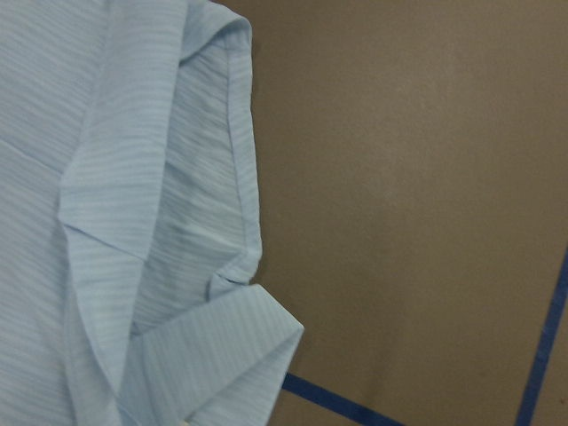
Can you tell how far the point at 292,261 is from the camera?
around 25.6 centimetres
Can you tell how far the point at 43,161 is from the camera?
around 24.8 centimetres
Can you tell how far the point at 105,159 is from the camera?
around 24.2 centimetres
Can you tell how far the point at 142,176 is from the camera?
around 24.0 centimetres
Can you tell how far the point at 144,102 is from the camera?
around 24.6 centimetres
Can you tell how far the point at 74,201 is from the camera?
around 23.7 centimetres
